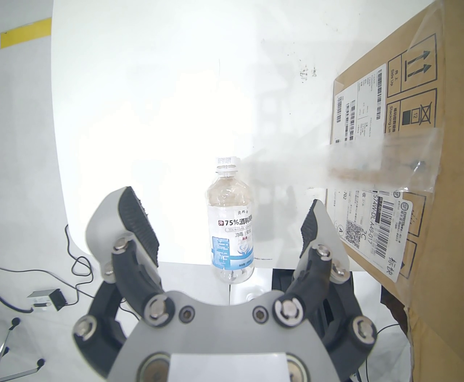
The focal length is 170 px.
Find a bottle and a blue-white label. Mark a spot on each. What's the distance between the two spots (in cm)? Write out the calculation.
Bottle: at (229, 196), depth ≈ 21.7 cm
Blue-white label: at (231, 239), depth ≈ 21.8 cm
Offset across the image ≈ 5.3 cm
Depth offset = 21.8 - 21.7 = 0.1 cm
Total distance = sqrt(offset across the image^2 + depth offset^2) = sqrt(5.3^2 + 0.1^2) = 5.3 cm
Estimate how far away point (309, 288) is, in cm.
7.0
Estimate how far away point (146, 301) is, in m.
0.07
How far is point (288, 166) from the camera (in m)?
0.27
